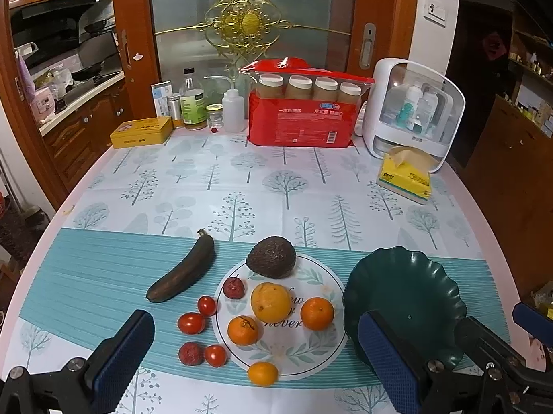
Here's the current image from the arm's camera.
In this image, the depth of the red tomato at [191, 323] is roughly 11.8 in.
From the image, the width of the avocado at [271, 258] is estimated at 2.5 in.
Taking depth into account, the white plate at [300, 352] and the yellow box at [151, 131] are 25.7 in apart.
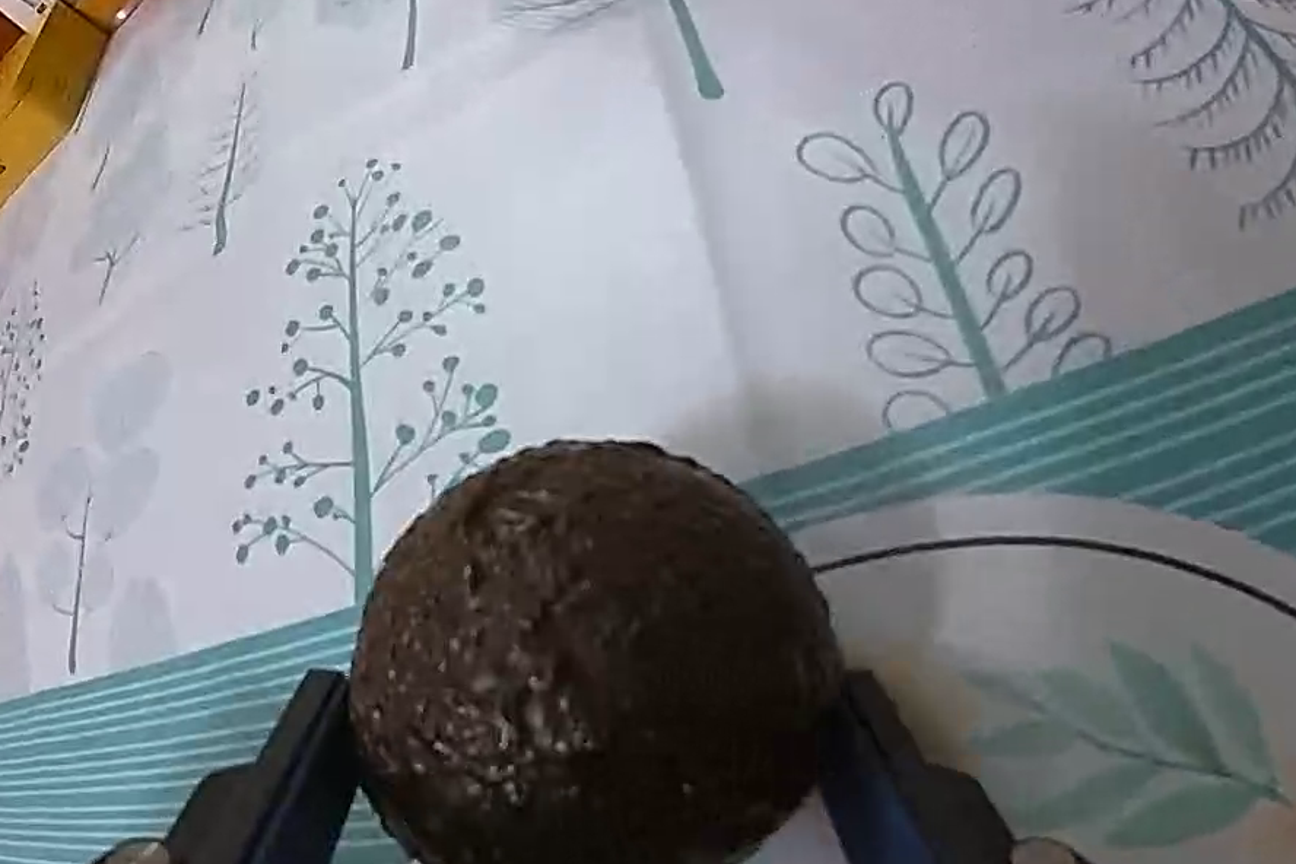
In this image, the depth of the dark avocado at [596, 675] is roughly 3.4 in.
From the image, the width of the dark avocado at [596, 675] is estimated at 2.2 in.
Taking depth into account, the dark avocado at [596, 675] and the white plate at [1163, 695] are 3.1 in apart.
